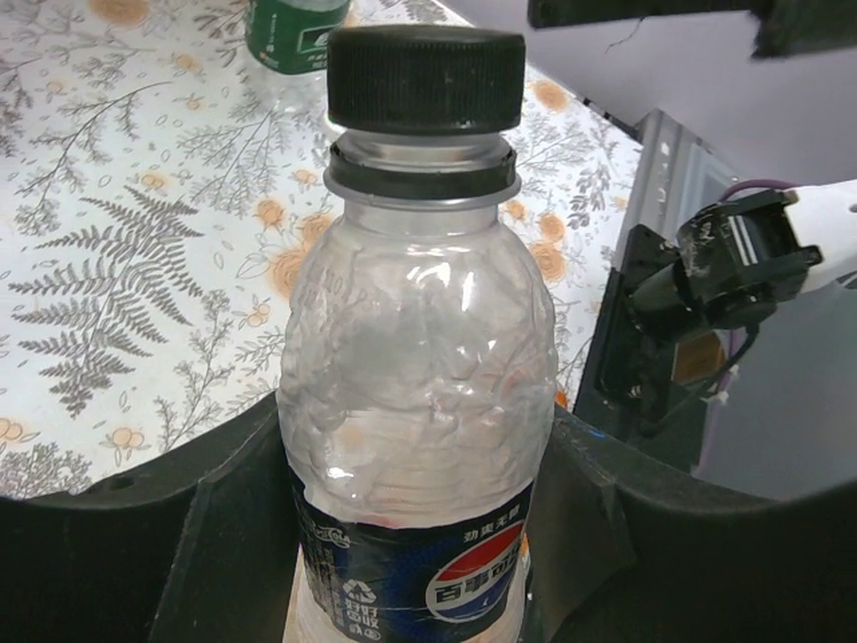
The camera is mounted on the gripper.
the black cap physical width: 0.5 inches
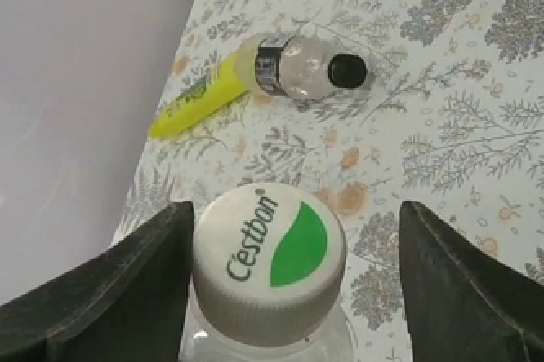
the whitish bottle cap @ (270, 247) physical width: 1.2 inches
